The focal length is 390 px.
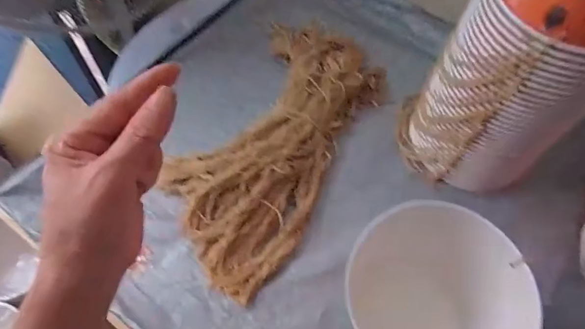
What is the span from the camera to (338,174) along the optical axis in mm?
529

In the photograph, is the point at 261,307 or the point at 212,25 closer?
the point at 261,307

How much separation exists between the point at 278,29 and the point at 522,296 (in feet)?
1.697

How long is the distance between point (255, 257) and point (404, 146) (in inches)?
10.47

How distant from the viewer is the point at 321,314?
1.449 feet

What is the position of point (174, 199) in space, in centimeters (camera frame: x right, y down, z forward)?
(-15.7, 4.7, 51.4)

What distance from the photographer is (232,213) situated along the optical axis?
0.477m

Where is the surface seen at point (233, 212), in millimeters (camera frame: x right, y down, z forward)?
(-73, 60, 477)

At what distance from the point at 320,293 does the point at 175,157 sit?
0.266 meters

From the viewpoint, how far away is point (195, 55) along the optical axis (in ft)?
2.060

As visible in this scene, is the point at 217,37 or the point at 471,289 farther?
the point at 217,37

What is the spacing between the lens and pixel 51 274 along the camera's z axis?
0.230 metres

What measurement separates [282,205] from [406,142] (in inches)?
8.23

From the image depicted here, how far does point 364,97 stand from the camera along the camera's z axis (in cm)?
59.1

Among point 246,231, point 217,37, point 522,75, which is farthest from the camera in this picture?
point 217,37

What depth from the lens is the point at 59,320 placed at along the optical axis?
23.8cm

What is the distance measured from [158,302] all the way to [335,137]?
316 mm

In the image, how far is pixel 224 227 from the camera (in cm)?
47.4

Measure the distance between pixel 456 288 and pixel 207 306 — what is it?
0.897 feet

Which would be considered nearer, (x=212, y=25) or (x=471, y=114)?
(x=471, y=114)

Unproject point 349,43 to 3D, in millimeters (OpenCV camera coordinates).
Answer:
(91, -193, 617)

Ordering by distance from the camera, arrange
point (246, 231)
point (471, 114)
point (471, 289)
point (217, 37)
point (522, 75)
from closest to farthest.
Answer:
point (522, 75) < point (471, 289) < point (471, 114) < point (246, 231) < point (217, 37)

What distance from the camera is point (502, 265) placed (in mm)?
363
